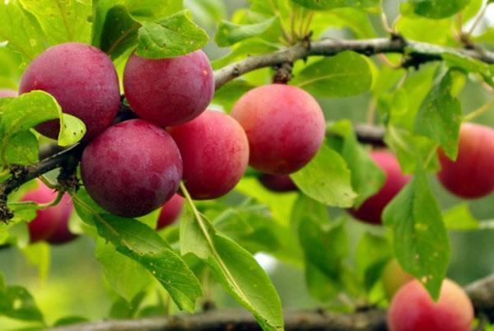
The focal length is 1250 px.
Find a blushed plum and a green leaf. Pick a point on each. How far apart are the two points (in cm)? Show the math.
Blushed plum: at (132, 168), depth ≈ 47.3 cm
Green leaf: at (143, 250), depth ≈ 49.0 cm
Offset across the image ≈ 3.2 cm
Depth offset = 49.0 - 47.3 = 1.7 cm
Straight-line distance = √(offset across the image² + depth offset²) = √(3.2² + 1.7²) = 3.6 cm
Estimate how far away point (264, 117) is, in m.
0.541
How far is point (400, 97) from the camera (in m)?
0.634
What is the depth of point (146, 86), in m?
0.481
